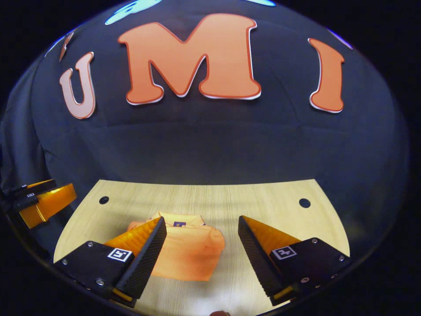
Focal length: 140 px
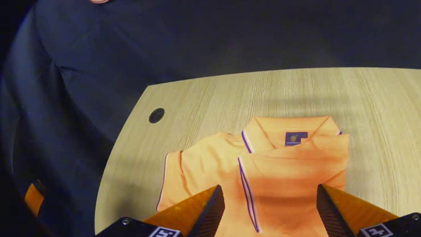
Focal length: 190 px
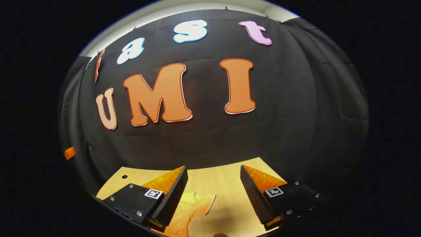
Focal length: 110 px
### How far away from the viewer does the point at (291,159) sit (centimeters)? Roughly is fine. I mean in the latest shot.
51

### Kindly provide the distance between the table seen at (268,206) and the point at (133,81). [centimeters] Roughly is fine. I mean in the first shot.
63

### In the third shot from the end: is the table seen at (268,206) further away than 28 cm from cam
Yes.

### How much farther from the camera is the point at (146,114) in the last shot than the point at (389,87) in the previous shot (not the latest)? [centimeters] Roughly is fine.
21

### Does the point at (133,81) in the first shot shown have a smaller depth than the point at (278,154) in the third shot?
Yes.

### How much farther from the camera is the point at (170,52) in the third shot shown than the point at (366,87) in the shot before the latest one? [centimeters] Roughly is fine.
12

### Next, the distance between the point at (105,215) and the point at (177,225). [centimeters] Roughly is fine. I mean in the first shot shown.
32

